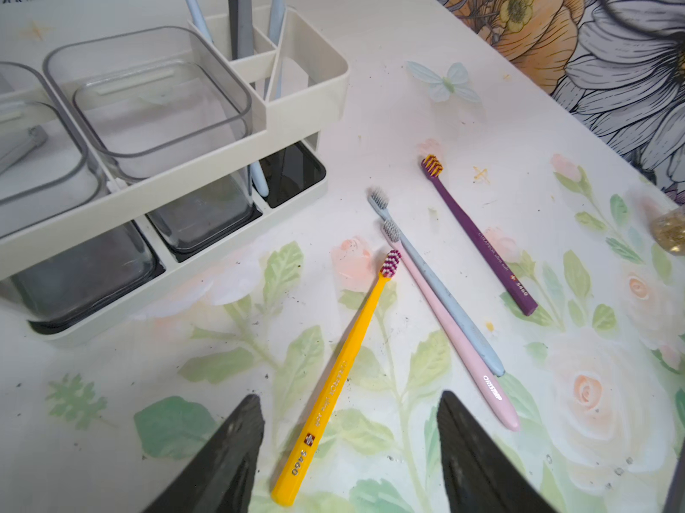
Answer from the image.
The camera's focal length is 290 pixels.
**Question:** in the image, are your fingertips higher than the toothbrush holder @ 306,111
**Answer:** No

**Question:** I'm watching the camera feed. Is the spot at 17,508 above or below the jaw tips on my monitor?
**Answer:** Below

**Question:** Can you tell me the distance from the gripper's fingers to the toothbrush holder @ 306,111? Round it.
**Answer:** 16 centimeters

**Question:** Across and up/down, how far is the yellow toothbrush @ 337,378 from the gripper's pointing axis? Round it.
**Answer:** Left by 1 centimeter / down by 8 centimeters

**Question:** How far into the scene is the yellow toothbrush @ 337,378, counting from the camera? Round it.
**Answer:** 20 centimeters

